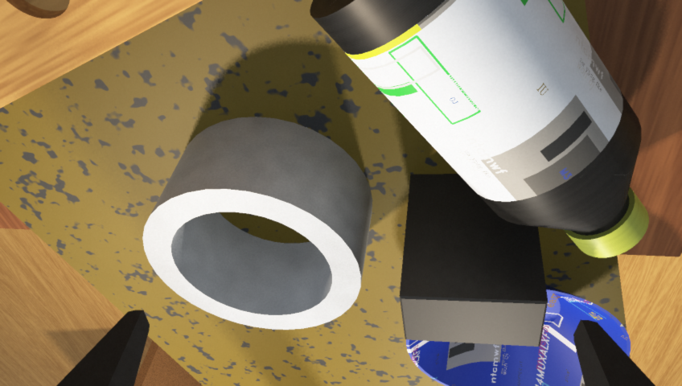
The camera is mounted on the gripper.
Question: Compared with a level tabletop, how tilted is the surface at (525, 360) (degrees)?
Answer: 43 degrees

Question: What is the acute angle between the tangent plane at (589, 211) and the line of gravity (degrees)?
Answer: 59 degrees

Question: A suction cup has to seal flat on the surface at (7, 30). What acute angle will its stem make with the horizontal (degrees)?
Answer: 90 degrees

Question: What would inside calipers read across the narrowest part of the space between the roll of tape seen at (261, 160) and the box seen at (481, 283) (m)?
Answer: 0.020 m

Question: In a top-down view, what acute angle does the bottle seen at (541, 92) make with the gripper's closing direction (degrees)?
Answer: 49 degrees

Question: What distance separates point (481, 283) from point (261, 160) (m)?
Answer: 0.102 m

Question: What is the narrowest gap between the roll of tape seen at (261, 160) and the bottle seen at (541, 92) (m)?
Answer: 0.054 m

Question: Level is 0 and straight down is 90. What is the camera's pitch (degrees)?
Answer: 45 degrees

